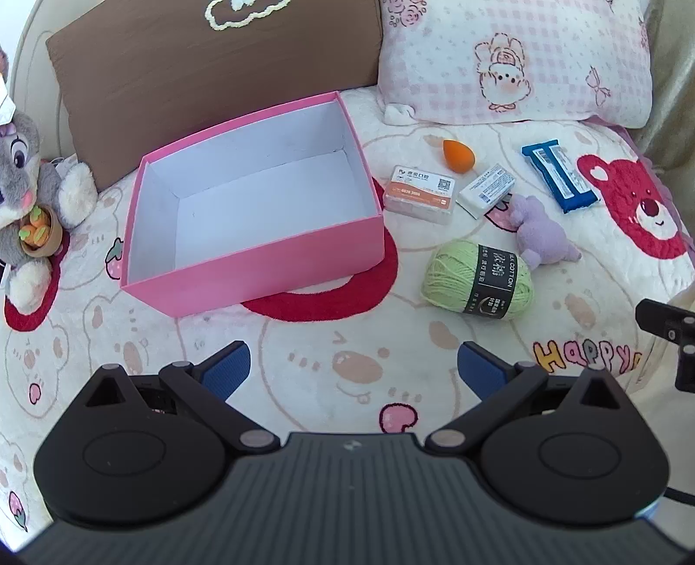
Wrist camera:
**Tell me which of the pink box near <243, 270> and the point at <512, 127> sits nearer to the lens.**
The pink box near <243, 270>.

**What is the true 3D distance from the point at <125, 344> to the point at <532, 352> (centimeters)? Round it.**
53 cm.

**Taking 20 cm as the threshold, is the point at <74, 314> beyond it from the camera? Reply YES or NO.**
YES.

